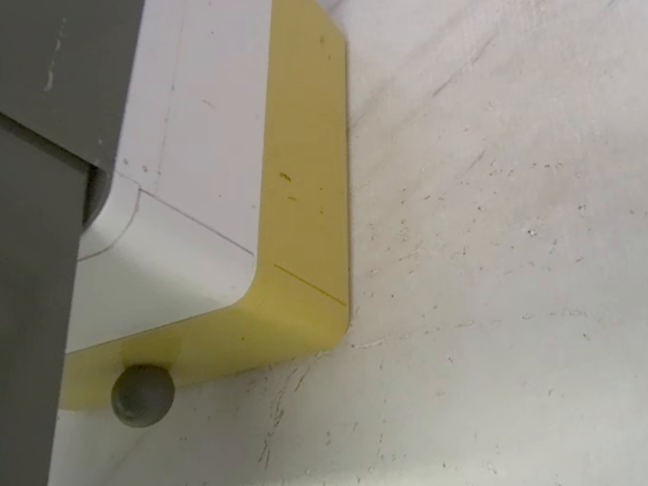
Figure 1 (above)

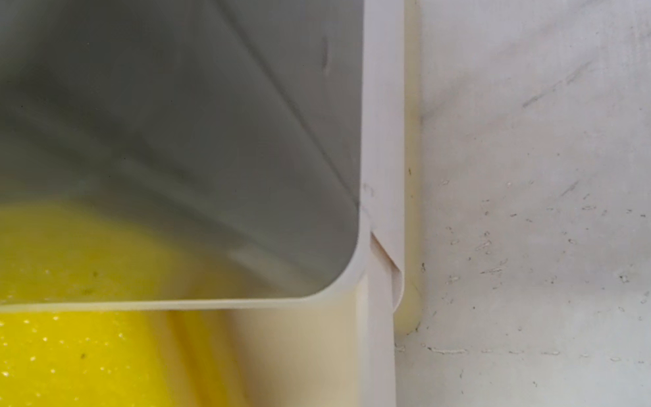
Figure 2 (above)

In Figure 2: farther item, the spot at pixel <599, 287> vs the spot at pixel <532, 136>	the spot at pixel <532, 136>
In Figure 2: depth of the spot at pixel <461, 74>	26.3 cm
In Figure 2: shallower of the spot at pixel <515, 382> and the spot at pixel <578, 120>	the spot at pixel <515, 382>
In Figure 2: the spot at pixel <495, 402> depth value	20.2 cm
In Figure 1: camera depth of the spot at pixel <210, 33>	28.5 cm
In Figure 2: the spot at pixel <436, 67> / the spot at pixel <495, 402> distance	18.2 cm
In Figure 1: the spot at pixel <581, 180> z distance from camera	27.6 cm
